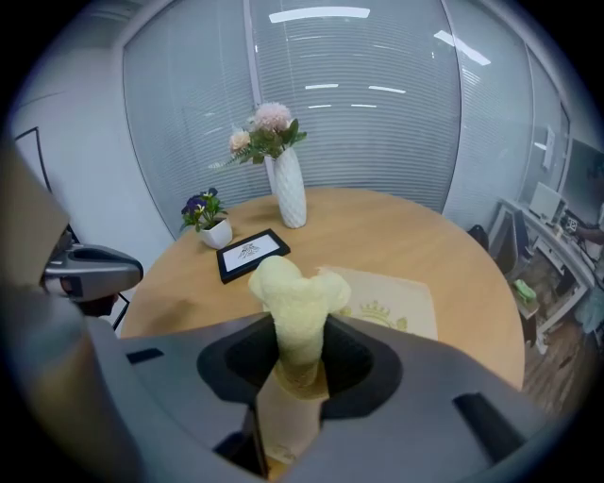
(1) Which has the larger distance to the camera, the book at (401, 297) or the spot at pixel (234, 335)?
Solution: The book at (401, 297)
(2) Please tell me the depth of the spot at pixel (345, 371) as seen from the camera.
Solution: 6.4 centimetres
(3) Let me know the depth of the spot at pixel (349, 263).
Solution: 26.6 centimetres
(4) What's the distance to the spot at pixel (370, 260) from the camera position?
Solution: 26.5 centimetres
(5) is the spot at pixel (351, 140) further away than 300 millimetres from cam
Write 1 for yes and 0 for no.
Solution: 1
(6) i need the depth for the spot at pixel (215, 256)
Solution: 32.6 centimetres
